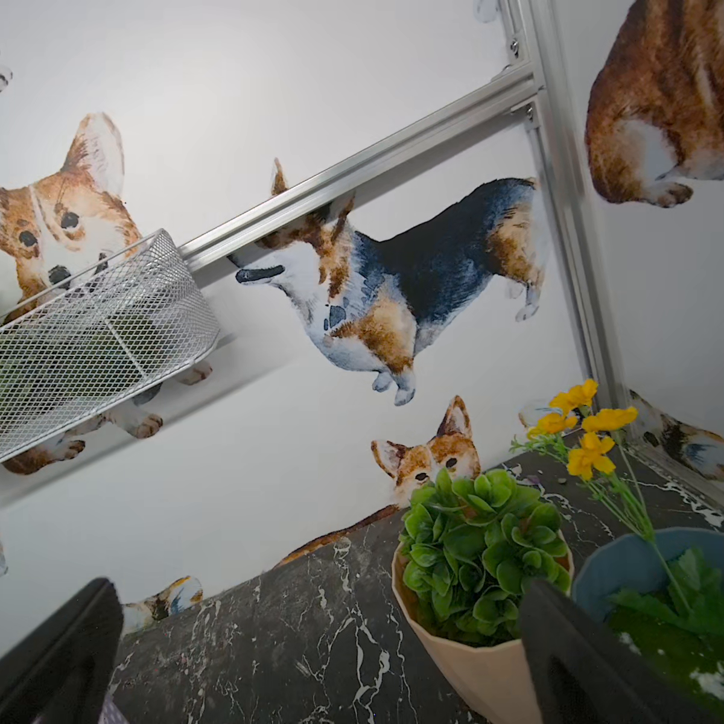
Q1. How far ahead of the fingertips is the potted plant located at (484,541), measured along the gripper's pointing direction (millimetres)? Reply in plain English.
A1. Approx. 154 millimetres.

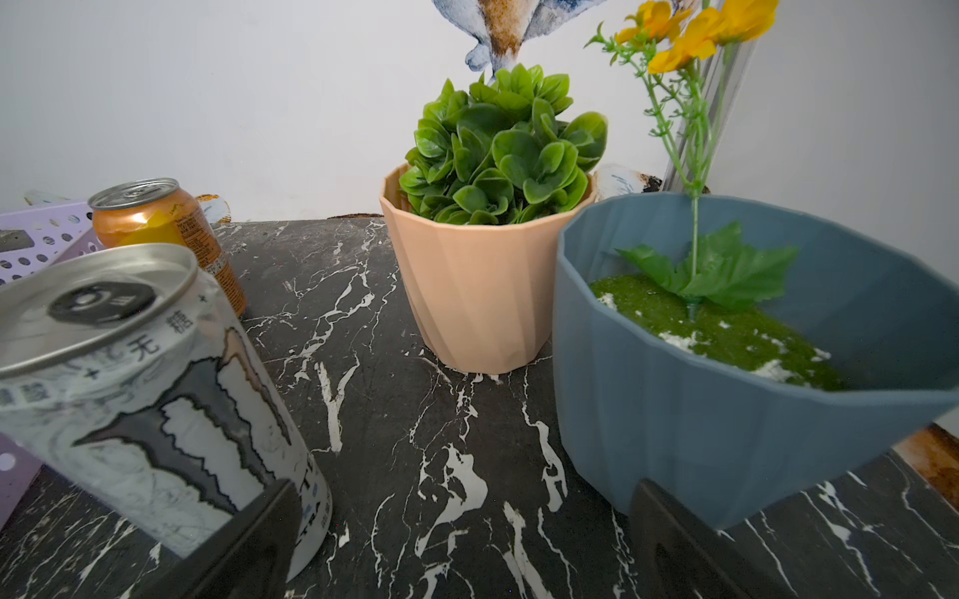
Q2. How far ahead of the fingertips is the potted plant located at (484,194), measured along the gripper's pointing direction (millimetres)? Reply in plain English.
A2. Approx. 124 millimetres.

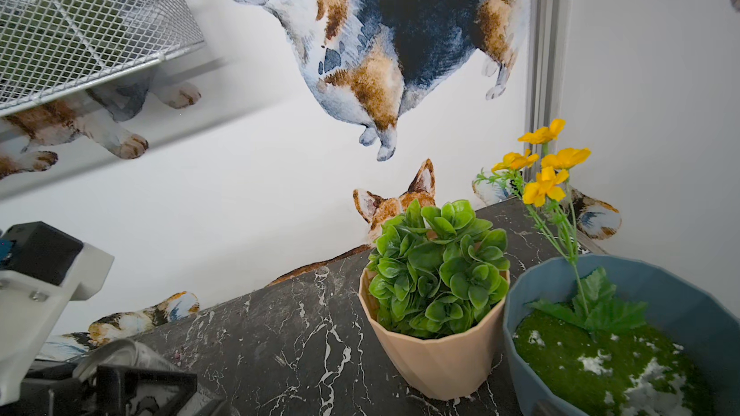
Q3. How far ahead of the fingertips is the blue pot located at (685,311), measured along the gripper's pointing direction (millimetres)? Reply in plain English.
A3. Approx. 112 millimetres.

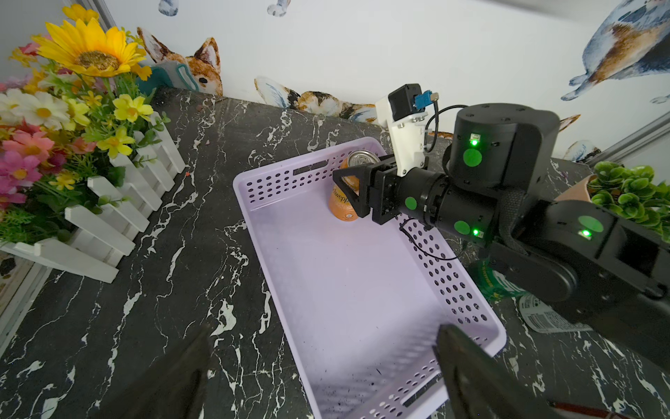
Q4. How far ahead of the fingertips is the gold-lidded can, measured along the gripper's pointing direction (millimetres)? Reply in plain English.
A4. Approx. 280 millimetres.

